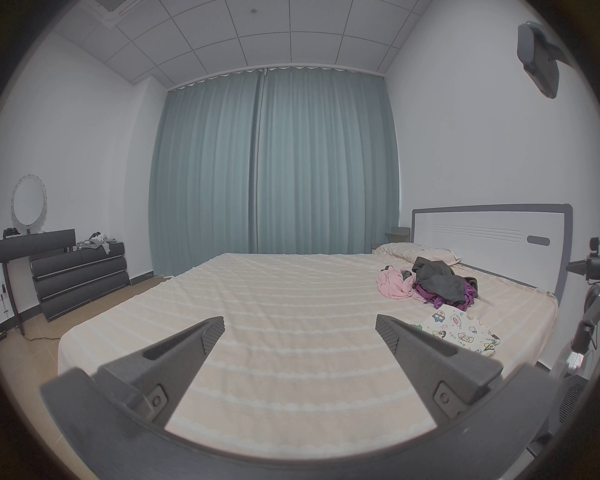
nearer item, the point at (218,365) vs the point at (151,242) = point at (218,365)
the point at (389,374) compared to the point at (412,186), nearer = point at (389,374)
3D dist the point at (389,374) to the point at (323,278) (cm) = 63
